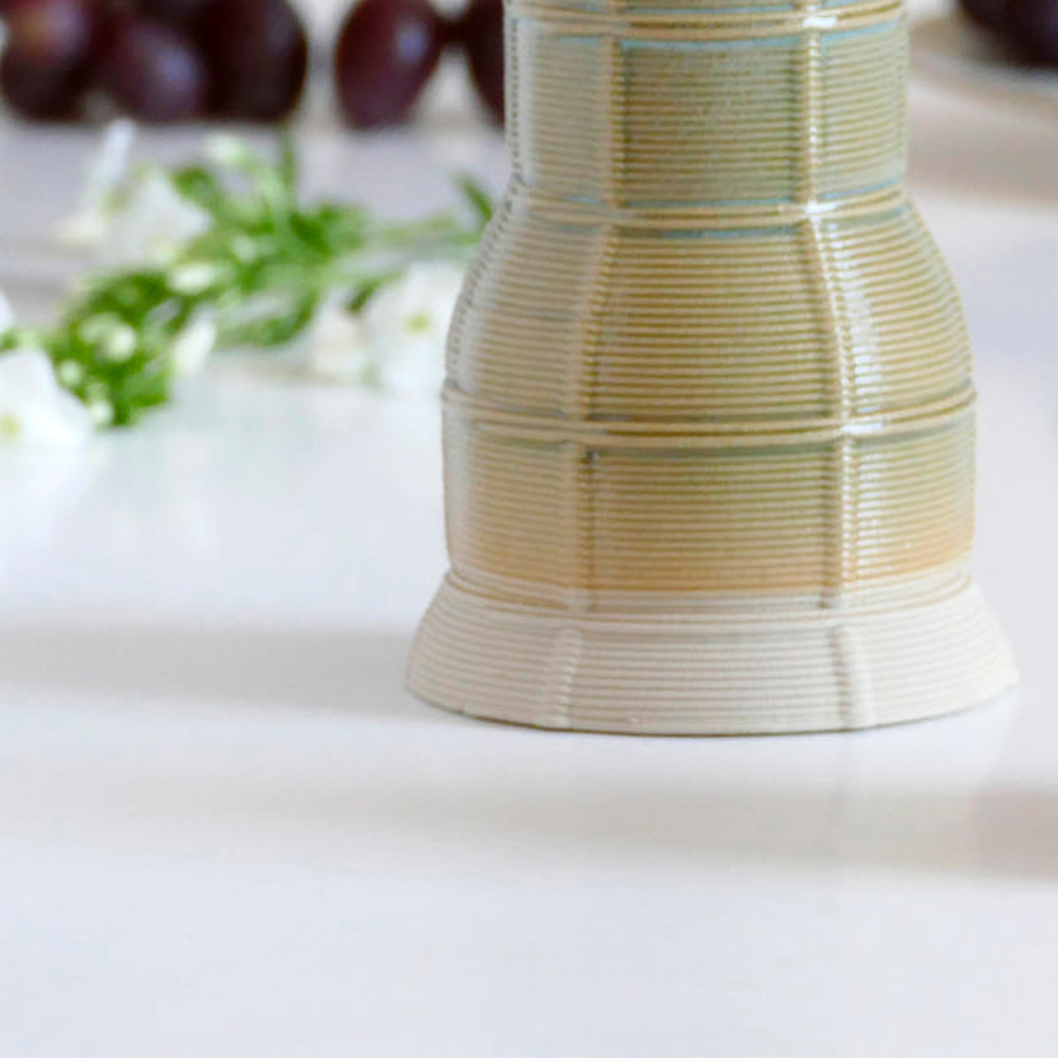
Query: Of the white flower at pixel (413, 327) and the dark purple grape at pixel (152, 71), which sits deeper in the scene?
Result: dark purple grape
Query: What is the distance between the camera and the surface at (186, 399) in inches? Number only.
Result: 25.1
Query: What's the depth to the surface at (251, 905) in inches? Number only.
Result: 17.4
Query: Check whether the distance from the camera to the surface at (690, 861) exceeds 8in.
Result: yes
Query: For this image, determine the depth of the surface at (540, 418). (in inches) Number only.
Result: 18.6
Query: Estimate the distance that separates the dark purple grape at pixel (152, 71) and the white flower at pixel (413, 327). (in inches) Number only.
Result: 8.8
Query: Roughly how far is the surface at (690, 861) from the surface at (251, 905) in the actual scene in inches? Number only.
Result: 1.9
